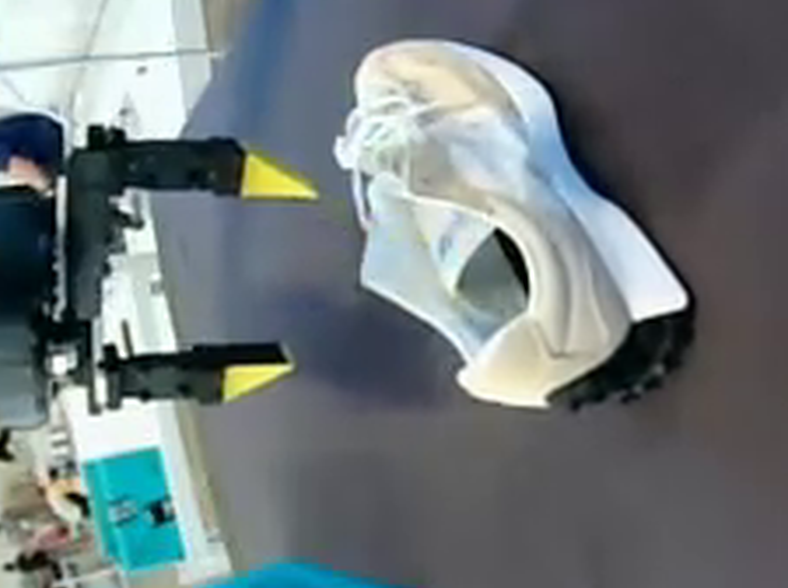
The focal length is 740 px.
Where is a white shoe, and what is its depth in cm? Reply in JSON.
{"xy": [551, 309], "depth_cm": 34.6}
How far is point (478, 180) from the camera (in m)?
0.373
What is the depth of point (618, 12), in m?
0.371
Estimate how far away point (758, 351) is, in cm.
34.6
